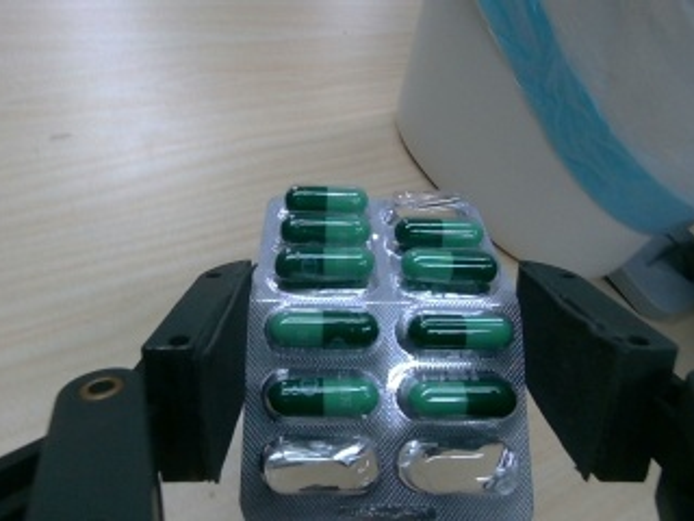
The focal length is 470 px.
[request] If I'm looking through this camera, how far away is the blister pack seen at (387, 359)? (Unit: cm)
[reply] In this image, the depth of the blister pack seen at (387, 359) is roughly 8.7 cm.
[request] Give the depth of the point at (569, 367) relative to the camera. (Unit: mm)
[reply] The camera is separated from the point at (569, 367) by 78 mm.
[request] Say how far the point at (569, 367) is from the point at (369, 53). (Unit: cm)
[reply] The vector from the point at (569, 367) to the point at (369, 53) has a length of 34.7 cm.
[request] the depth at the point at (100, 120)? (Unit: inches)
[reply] The point at (100, 120) sits 10.7 in from the camera.
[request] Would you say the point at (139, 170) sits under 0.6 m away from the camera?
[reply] Yes.
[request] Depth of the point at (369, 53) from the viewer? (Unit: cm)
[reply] From the viewpoint of this photo, the point at (369, 53) is 37.3 cm away.
